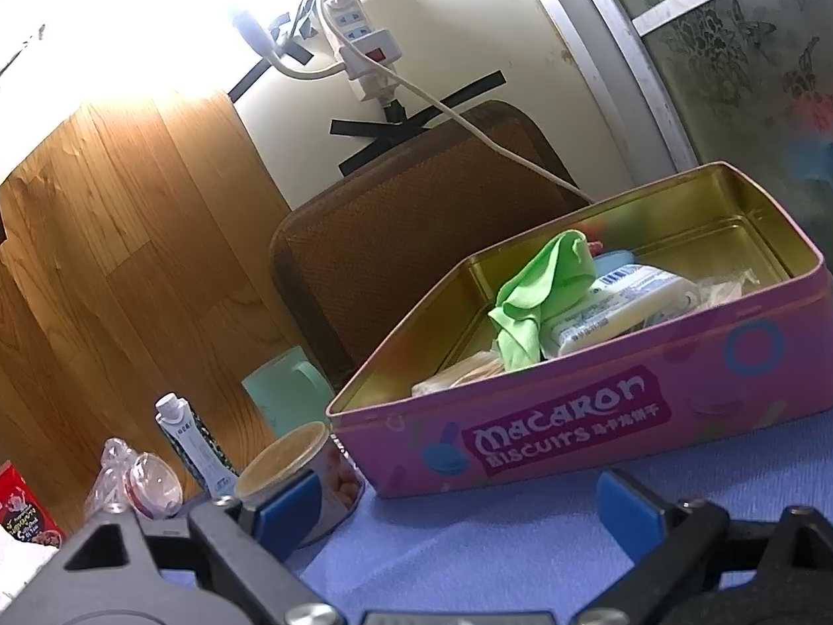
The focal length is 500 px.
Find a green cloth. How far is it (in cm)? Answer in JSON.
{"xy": [538, 292], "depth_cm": 28.6}
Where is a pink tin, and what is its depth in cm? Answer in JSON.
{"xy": [604, 425], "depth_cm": 22.7}
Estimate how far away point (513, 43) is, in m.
0.536
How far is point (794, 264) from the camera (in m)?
0.244
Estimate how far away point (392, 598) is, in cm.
22.5
